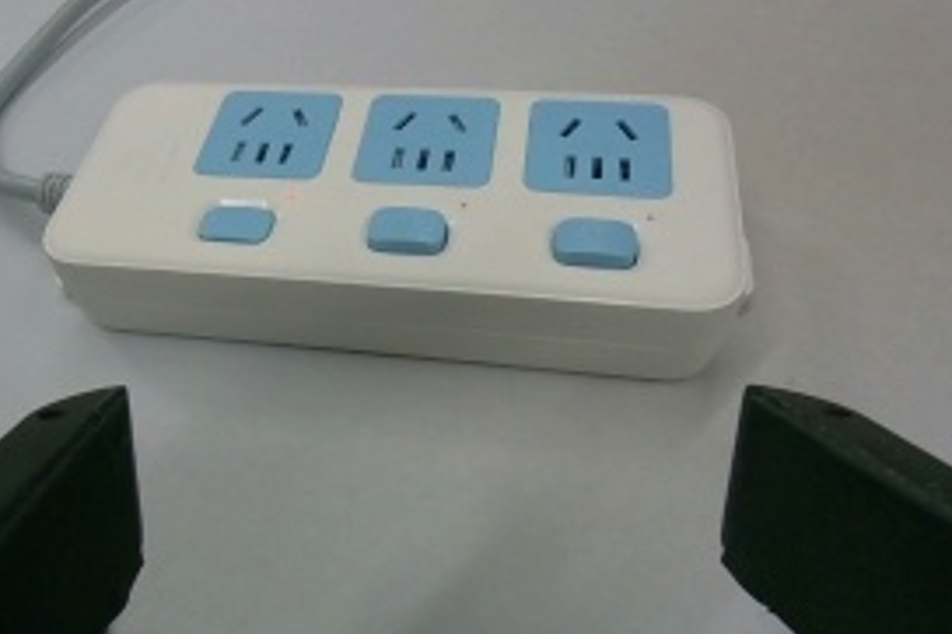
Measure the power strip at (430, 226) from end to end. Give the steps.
Real size ≈ 16.6 cm
Opposite edges: (62, 209), (744, 241)
Size in the image = √((744 − 62)² + (241 − 209)²) = 683 px
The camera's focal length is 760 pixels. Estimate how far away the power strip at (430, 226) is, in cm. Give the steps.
Distance from the camera = focal length × real size ÷ size in the image = 760 × 16.6 ÷ 683 = 18.5 cm
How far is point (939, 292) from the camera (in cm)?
19.1
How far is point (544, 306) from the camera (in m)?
0.168
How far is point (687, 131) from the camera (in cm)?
19.2
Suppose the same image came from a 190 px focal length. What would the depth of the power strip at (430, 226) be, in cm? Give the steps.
Distance from the camera = focal length × real size ÷ size in the image = 190 × 16.6 ÷ 683 = 4.6 cm
